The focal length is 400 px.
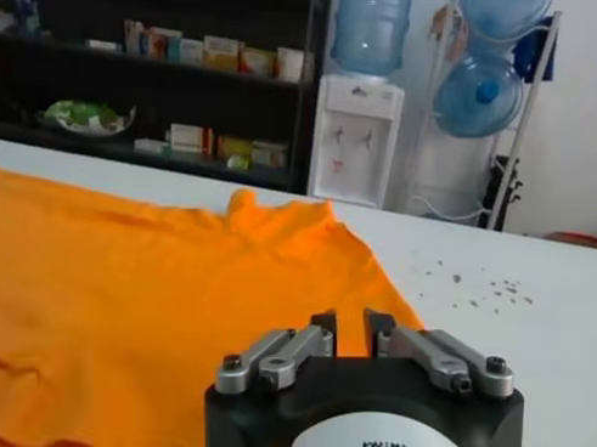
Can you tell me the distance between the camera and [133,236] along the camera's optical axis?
418 millimetres

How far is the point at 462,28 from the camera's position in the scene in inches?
50.50

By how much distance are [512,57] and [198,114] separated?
4.241ft

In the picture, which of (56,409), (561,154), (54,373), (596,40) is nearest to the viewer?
(56,409)

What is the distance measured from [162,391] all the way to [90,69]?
2.005 metres

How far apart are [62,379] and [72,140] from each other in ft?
5.720

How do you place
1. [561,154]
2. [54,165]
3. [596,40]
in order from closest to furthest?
[54,165]
[596,40]
[561,154]

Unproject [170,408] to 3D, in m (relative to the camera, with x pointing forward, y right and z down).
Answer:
(0.240, -0.074, 0.109)

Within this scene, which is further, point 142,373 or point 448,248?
point 448,248

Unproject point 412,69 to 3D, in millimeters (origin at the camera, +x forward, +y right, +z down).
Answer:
(1569, 455, -610)

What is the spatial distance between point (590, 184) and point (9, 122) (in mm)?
2536

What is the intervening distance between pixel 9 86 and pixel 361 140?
5.538ft

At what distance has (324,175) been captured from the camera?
1506mm

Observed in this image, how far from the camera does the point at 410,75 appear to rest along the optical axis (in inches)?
62.25

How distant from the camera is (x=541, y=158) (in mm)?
1633

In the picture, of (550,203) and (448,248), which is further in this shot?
(550,203)

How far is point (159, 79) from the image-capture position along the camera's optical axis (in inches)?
72.15

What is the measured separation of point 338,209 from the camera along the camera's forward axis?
0.533 meters

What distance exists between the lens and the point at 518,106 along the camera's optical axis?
1244 mm

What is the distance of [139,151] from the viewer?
173.2cm

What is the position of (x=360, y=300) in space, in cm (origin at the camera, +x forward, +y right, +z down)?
(35.2, 5.5, 6.8)

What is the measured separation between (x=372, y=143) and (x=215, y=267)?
3.762 ft

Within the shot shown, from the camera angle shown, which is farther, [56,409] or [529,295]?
[529,295]
